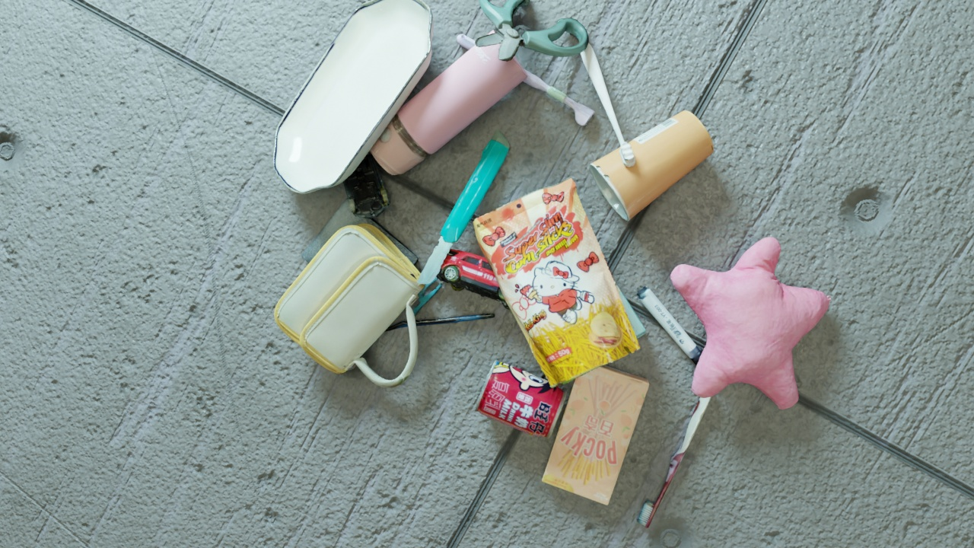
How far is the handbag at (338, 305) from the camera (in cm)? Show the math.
Edges: (301, 271), (414, 366)
True span across the view ~ 17.7 cm
Apparent span = sqrt((414 - 301)**2 + (366 - 271)**2) = 148 px
Focal length ~ 700 px
Depth = focal length * true span / apparent span = 700 * 17.7 / 148 = 83.7 cm
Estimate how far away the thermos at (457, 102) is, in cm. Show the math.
Edges: (381, 167), (514, 59)
True span across the view ~ 20.1 cm
Apparent span = sqrt((514 - 381)**2 + (167 - 59)**2) = 171 px
Depth = focal length * true span / apparent span = 700 * 20.1 / 171 = 82.3 cm
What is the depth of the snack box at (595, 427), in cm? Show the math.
Edges: (615, 369), (574, 493)
True span across the view ~ 15.6 cm
Apparent span = sqrt((615 - 574)**2 + (493 - 369)**2) = 131 px
Depth = focal length * true span / apparent span = 700 * 15.6 / 131 = 83.4 cm
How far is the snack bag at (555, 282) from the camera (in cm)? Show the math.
Edges: (520, 198), (595, 368)
True span across the view ~ 20.4 cm
Apparent span = sqrt((595 - 520)**2 + (368 - 198)**2) = 186 px
Depth = focal length * true span / apparent span = 700 * 20.4 / 186 = 76.8 cm
